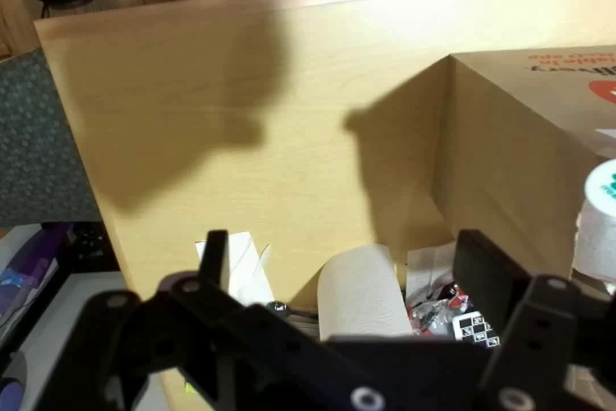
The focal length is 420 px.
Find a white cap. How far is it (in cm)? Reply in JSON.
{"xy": [607, 180], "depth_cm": 21.0}
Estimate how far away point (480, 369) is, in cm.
8.6
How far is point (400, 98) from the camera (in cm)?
56.6
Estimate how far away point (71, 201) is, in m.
1.084
